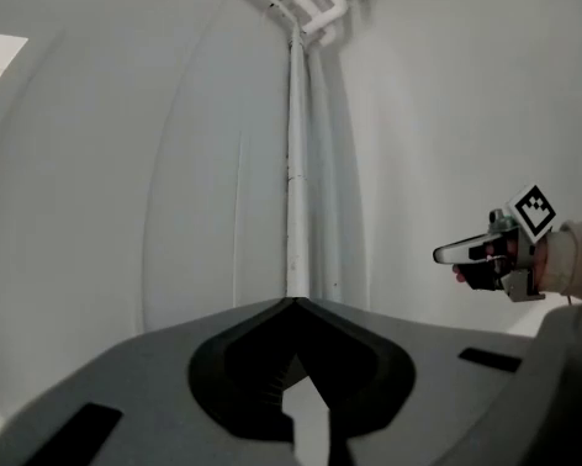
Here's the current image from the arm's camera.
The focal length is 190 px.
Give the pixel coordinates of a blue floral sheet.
I don't see any blue floral sheet in this image.
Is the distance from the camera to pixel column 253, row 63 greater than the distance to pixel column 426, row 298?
No
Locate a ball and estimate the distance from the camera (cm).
No ball in view, so I can't say.
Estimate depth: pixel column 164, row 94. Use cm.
41.9 cm
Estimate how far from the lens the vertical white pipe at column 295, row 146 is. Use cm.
74.2 cm
